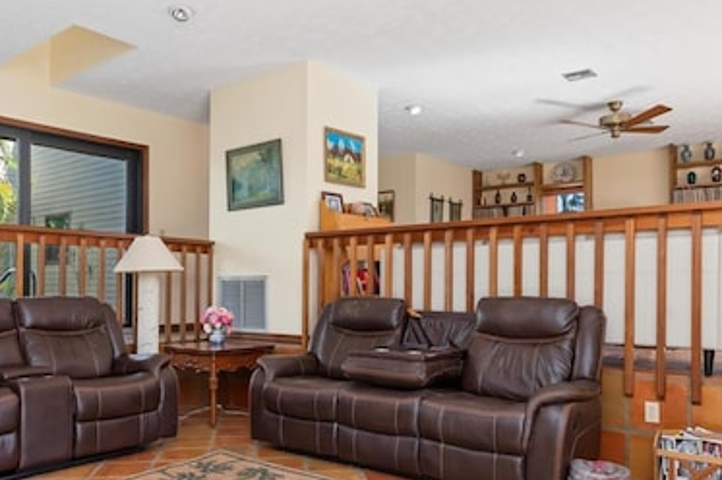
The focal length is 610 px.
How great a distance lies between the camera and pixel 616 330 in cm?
366

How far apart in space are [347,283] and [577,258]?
179 centimetres

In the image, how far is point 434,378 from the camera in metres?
3.43

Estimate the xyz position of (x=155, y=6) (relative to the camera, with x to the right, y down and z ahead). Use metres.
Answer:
(-1.39, -1.56, 4.18)

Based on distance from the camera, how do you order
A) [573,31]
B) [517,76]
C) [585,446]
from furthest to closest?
[517,76], [573,31], [585,446]

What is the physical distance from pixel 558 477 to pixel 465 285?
1658 mm

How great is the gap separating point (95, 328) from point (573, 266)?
10.4 ft

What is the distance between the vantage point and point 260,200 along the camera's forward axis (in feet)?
17.8

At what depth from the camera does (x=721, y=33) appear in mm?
4843

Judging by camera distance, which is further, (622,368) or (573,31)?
(573,31)

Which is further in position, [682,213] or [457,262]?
[457,262]

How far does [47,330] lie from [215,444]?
4.44 ft

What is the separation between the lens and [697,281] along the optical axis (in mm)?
3320

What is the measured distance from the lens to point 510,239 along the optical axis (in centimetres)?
406

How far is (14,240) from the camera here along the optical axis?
4.51 m

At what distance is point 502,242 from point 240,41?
97.9 inches

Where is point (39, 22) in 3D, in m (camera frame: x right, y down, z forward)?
(-2.29, -1.53, 4.35)

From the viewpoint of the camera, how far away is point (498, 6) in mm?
4312

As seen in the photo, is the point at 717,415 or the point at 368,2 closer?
the point at 717,415

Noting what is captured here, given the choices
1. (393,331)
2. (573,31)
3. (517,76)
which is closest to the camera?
(393,331)

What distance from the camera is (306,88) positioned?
5172 millimetres

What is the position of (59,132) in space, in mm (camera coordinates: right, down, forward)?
(-2897, -1017, 5782)

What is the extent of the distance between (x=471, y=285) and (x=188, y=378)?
2604 millimetres
